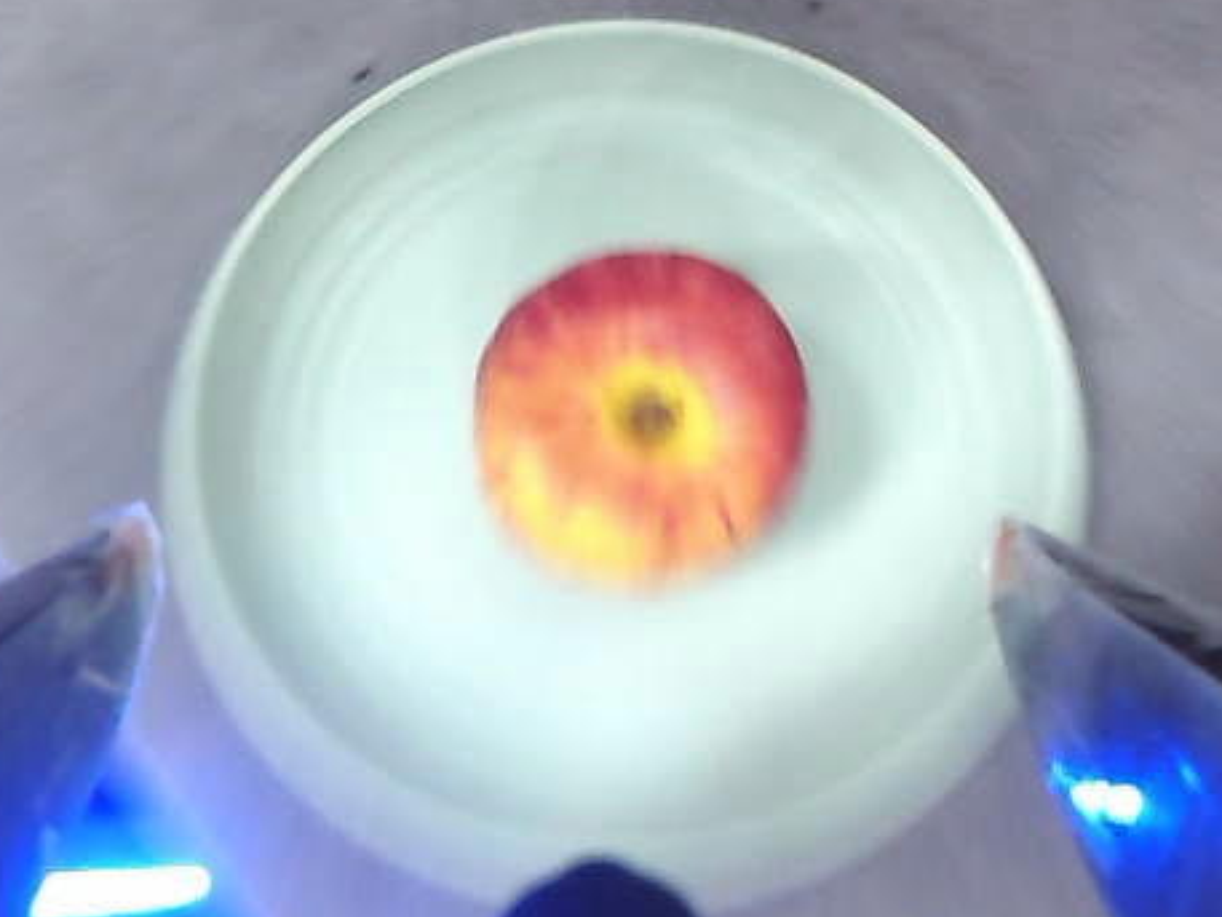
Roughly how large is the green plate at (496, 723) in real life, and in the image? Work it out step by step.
Physical span ~ 21.7 cm
Edges: (167, 440), (1083, 483)
Span in pixels = sqrt((1083 - 167)**2 + (483 - 440)**2) = 917 px
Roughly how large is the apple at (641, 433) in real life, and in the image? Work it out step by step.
Physical span ~ 6.4 cm
Edges: (641, 252), (641, 584)
Span in pixels = 584 - 252 = 332 px
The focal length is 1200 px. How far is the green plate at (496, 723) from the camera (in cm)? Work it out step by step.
Distance = focal length * physical span / span in pixels = 1200 * 21.7 / 917 = 28.4 cm
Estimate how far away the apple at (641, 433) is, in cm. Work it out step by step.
Distance = focal length * physical span / span in pixels = 1200 * 6.4 / 332 = 23.1 cm
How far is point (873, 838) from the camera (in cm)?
26.4
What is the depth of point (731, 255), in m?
0.302
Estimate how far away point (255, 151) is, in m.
0.318
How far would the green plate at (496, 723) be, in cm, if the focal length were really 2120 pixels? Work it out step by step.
Distance = focal length * physical span / span in pixels = 2120 * 21.7 / 917 = 50.2 cm
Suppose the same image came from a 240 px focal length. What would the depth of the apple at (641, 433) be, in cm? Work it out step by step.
Distance = focal length * physical span / span in pixels = 240 * 6.4 / 332 = 4.6 cm
